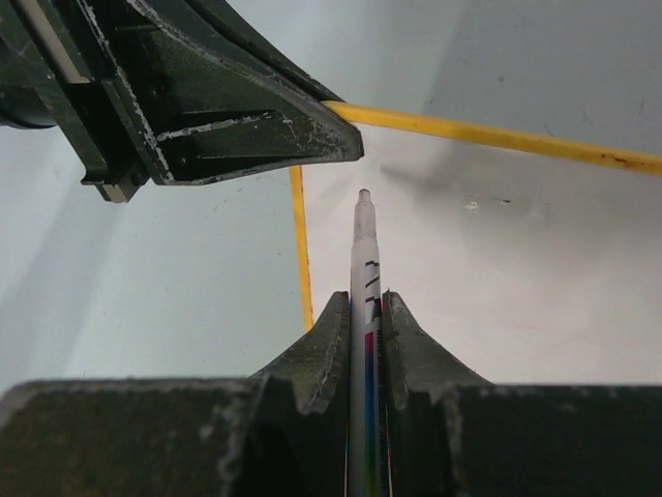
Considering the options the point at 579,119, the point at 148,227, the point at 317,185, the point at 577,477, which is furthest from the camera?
the point at 148,227

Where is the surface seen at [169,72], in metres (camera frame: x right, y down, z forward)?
(-0.060, -0.066, 0.172)

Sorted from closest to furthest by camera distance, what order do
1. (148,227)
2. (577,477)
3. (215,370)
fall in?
(577,477)
(215,370)
(148,227)

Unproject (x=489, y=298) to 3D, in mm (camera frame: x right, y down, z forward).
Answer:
(82, 26, 223)

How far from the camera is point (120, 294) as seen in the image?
1.344ft

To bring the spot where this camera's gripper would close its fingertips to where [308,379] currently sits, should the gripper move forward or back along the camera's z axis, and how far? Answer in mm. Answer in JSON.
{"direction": "back", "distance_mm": 70}

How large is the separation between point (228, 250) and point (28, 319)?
0.206 m

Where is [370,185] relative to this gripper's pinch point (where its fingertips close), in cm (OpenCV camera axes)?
(0.6, -4.7, 5.7)

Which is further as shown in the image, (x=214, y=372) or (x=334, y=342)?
(x=214, y=372)

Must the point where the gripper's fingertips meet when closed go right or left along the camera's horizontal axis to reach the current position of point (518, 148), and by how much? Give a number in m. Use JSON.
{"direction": "right", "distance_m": 0.060}

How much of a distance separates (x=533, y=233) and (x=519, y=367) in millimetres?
98

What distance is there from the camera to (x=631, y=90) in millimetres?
325

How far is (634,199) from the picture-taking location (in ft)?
0.526

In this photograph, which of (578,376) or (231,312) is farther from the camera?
(231,312)

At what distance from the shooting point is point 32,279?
1.434ft

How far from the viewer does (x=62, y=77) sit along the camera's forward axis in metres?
0.161

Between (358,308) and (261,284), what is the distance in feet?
0.849

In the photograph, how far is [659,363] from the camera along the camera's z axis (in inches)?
8.30

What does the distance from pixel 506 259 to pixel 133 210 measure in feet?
1.118

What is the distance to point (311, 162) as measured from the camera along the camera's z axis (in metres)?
0.190

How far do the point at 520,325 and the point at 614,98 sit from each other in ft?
0.732

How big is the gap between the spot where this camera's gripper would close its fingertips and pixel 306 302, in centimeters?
14.0

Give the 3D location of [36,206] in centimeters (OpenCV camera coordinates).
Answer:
(-28.1, -4.0, 44.9)

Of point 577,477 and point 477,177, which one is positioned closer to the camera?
point 577,477

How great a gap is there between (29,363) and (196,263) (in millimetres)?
184

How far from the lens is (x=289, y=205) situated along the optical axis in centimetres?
38.1

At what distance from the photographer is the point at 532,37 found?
352 mm
